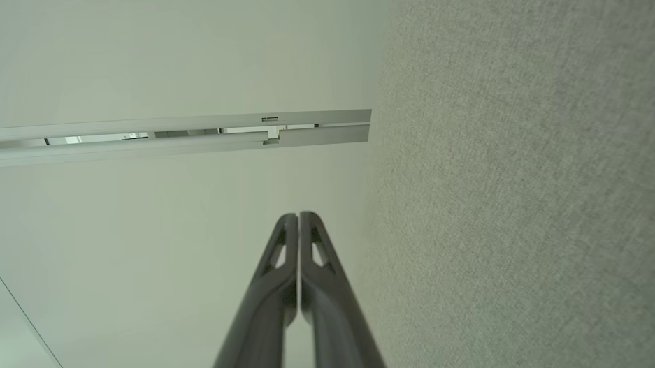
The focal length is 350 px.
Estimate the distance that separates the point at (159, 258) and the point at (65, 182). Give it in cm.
29.7 centimeters
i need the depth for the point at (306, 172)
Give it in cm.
82.2 centimeters
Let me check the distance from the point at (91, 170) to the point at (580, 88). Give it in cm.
85.3 centimeters
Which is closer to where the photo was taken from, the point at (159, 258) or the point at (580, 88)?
The point at (580, 88)
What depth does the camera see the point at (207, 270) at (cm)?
92.7 centimeters
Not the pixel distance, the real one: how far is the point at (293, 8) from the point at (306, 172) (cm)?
34.9 centimeters
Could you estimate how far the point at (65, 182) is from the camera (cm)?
72.3 centimeters
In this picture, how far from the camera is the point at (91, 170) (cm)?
72.1 centimeters
